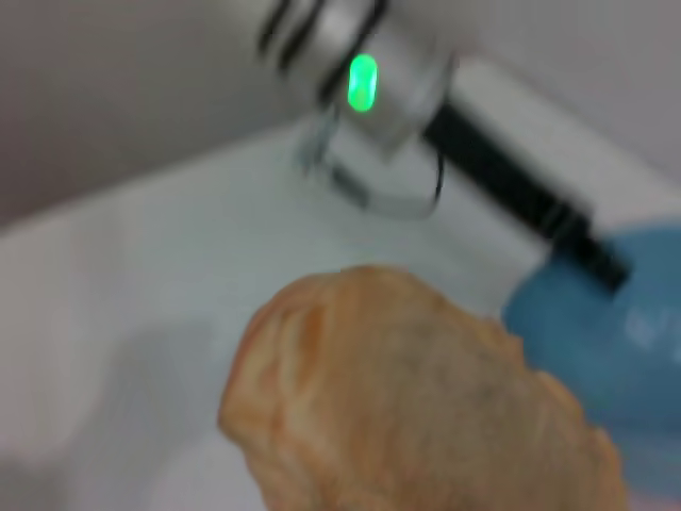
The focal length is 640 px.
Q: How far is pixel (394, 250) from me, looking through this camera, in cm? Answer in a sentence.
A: Pixel (394, 250) has a depth from the camera of 52.9 cm.
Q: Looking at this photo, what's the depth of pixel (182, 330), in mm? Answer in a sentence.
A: Measured from the camera, pixel (182, 330) is 499 mm away.
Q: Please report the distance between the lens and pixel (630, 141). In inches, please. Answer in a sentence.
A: The z-distance from the camera to pixel (630, 141) is 23.6 in.
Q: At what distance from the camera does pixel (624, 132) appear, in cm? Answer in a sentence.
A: The distance between the lens and pixel (624, 132) is 61.0 cm.
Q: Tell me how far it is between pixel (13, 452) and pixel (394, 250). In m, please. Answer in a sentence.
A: The estimated distance from pixel (394, 250) to pixel (13, 452) is 0.309 m.
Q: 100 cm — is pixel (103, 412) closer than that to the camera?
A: Yes.
